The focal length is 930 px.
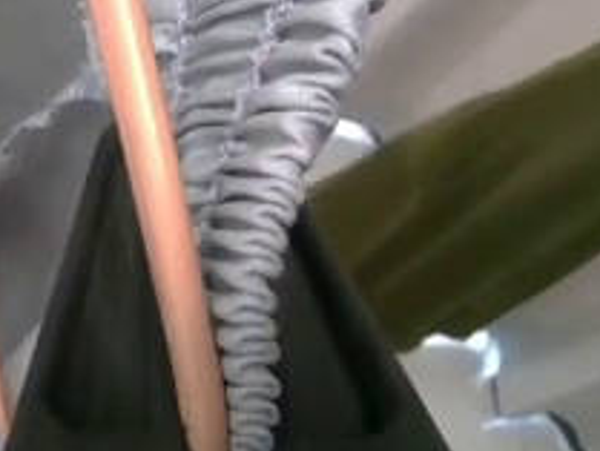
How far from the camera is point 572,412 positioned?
157.0 cm

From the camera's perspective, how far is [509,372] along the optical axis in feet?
5.209

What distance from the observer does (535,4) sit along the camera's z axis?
139.3 centimetres

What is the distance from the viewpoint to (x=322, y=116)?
111mm
